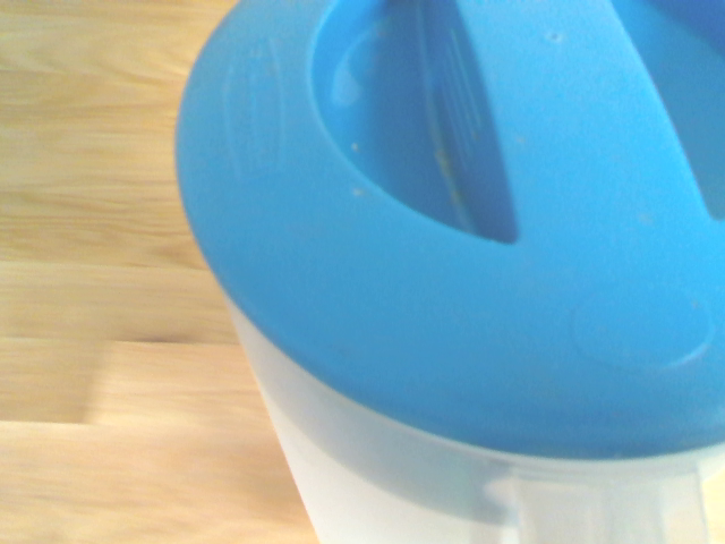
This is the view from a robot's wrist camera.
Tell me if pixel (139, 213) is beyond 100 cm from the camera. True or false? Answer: false
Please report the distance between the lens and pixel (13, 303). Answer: Roughly 42 cm.
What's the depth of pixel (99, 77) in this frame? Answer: It's about 49 cm away.
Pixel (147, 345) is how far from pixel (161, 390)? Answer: 3 cm or so.
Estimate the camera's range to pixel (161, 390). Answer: I'd estimate 40 cm.
